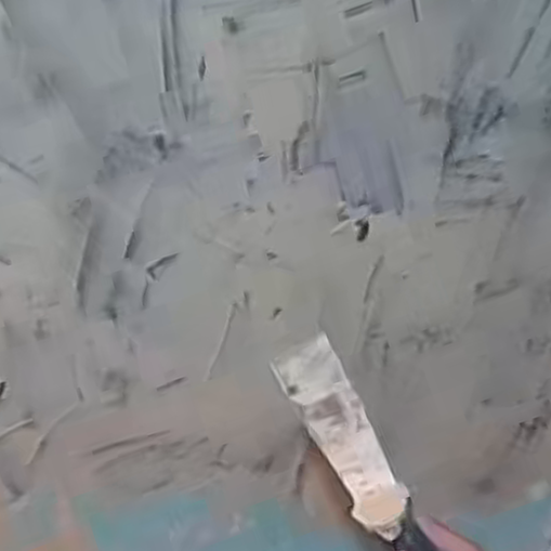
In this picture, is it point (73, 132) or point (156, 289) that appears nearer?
point (73, 132)

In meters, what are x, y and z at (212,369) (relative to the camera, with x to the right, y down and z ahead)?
(-0.041, 0.061, 0.547)

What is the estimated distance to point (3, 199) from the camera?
0.464 meters

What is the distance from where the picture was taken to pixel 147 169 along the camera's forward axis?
1.531ft

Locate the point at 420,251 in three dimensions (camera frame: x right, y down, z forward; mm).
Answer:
(89, -14, 522)

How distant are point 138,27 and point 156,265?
13.9 centimetres

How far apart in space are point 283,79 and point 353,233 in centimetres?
10.6

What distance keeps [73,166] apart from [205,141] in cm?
7.2

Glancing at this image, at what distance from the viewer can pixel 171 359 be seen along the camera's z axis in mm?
539

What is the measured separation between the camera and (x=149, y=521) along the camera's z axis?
617 millimetres

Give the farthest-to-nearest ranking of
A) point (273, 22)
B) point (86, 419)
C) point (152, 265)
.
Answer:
point (86, 419) > point (152, 265) > point (273, 22)

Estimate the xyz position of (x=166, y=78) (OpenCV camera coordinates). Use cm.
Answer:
(-5.6, -10.1, 44.2)

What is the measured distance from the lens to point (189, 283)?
1.677ft

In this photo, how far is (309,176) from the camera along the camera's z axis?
1.590 ft

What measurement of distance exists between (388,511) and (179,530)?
23.8 cm

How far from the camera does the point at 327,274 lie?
522 mm

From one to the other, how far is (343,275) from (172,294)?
0.106 metres

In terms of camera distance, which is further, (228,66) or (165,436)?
(165,436)

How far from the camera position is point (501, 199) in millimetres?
508

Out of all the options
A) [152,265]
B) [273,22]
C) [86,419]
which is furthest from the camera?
[86,419]

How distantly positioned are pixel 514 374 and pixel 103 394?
0.924ft

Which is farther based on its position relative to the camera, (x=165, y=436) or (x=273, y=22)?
(x=165, y=436)

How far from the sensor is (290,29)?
1.441 ft
